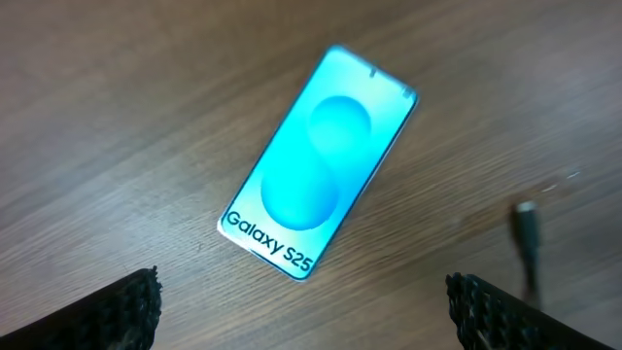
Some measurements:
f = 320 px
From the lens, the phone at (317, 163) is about 0.206 m away.
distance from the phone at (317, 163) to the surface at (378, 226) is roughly 0.059 m
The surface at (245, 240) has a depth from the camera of 0.206 m.
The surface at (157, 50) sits 0.216 m from the camera.
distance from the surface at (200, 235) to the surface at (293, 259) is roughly 0.066 m
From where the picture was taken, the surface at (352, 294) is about 0.212 m away.
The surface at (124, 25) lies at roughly 0.216 m from the camera.
